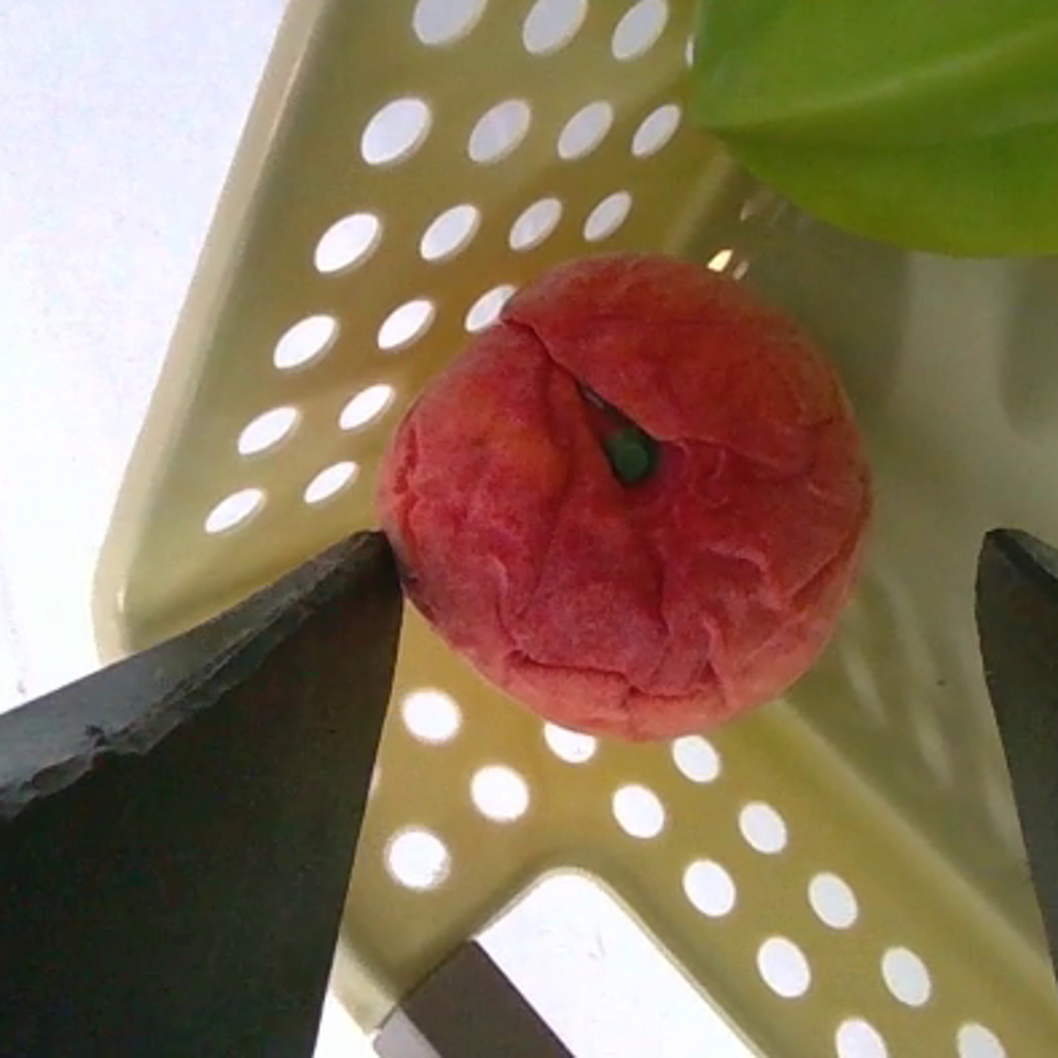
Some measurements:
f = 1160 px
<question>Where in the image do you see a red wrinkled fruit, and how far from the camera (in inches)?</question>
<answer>column 627, row 492, 5.2 inches</answer>
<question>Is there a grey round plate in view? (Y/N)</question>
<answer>N.</answer>
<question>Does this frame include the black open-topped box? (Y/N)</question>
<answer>N.</answer>
